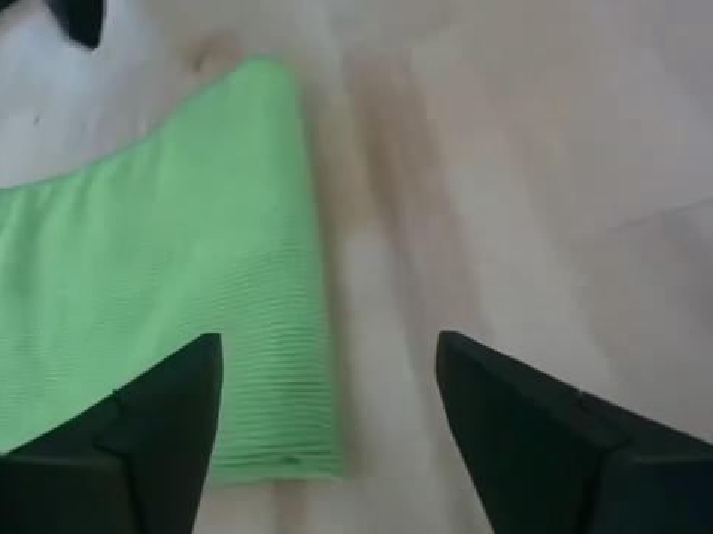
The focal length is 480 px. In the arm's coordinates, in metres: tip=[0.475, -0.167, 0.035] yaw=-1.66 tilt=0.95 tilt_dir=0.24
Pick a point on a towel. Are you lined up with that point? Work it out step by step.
Towel: pixel (149, 299)
Where the gripper would land, going straight down: (377, 398)
Gap right in the image: about -0.085 m
Gap up in the image: about 0.048 m
Image right, in the arm's axes = (cos(yaw), sin(yaw)) = (cos(-1.66), sin(-1.66)) = (-0.089, -0.996)
Image up, in the arm's axes = (-sin(yaw), cos(yaw)) = (0.996, -0.089)
Move = gap right * image right + gap up * image up = -0.085 * (-0.089, -0.996) + 0.048 * (0.996, -0.089) = (0.055, 0.080) m
New position = tip + move = (0.475, -0.167) + (0.055, 0.080) = (0.530, -0.087) m
Distance to move = sqrt(0.055^2 + 0.080^2) = 0.097 m
Lined up (within 0.02 m)? 0.097 >= 0.02, so no
